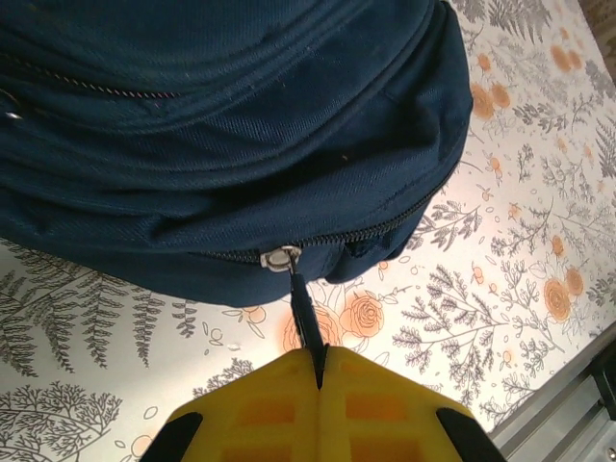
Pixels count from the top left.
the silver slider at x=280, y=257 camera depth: 14 centimeters
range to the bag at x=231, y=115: 12 centimeters
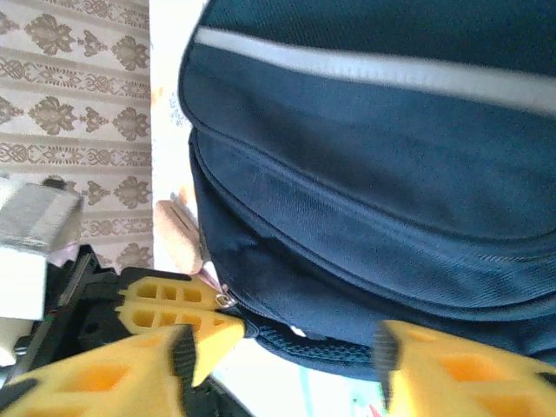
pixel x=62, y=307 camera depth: 17 centimeters
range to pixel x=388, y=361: 9 centimeters
